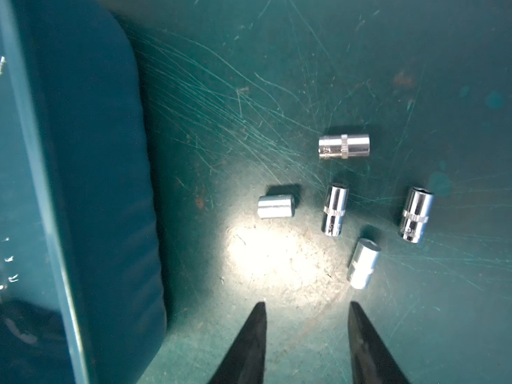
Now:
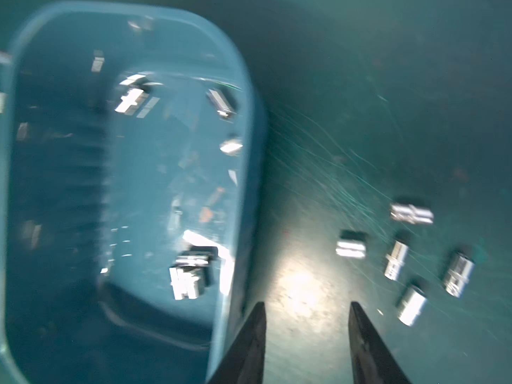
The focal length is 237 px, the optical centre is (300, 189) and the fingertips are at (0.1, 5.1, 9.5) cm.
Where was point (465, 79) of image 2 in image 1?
out of view
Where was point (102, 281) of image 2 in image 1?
[2, 298]
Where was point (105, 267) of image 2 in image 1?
[2, 283]
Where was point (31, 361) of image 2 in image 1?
out of view
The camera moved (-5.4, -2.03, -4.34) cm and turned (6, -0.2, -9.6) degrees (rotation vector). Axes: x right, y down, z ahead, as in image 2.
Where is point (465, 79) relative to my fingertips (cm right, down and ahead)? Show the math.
In image 1: out of view, so can't triangulate
Depth ≈ 16.6 cm
Right of the camera ≈ 11.6 cm
Down from the camera ≈ -7.2 cm
Offset = (right, down, depth) - fingertips = (11.6, -7.2, 16.6) - (0.1, 5.1, 9.5) = (11.5, -12.3, 7.1) cm
If I closed now, would that point be between the fingertips? no
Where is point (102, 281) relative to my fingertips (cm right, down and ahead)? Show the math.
In image 1: (2, 298)
Lens distortion: small
With the camera's turn undone = (2, 298) rotated by (-6, 0.2, 9.6) degrees = (-26, 274)
Parallax in x = -26 - 102 = -128 px
Pixels from centre = -26 - 300 = -326 px
Depth = (focal length × move right - pixels from centre × move ahead) / parallax = (237 × (-5.4) - (-326) × (-4.34)) / (-128) = (-1279.8 - 1414.84) / (-128) = -2694.64 / (-128) = 21.1 cm
Right of the camera ≈ -17.7 cm
Down from the camera ≈ 7.6 cm
Offset = (right, down, depth) - fingertips = (-17.7, 7.6, 21.1) - (0.1, 5.1, 9.5) = (-17.8, 2.5, 11.6) cm
If I closed now, would that point be between the fingertips? no
